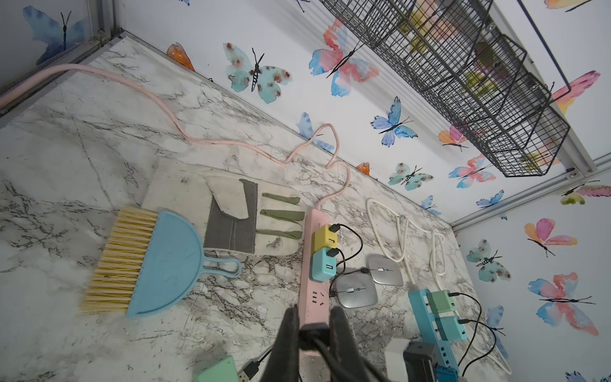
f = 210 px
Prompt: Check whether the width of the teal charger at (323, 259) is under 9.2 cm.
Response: Yes.

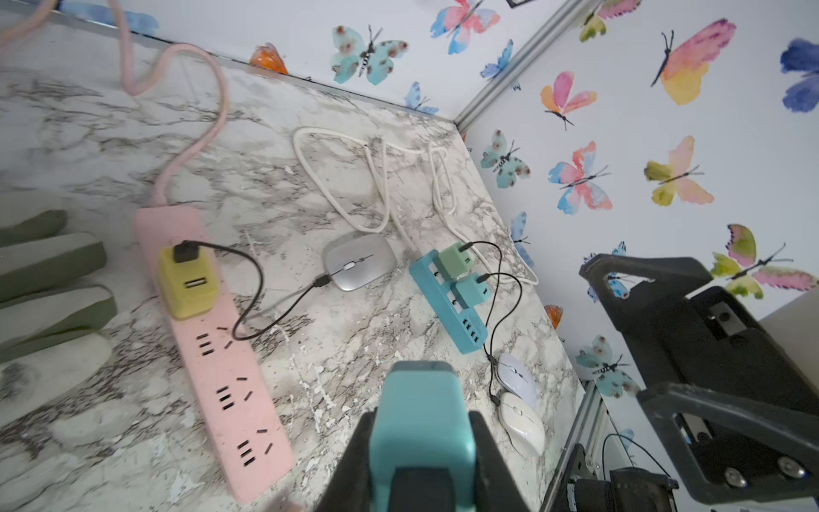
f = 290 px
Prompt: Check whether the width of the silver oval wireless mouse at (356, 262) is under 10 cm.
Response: Yes.

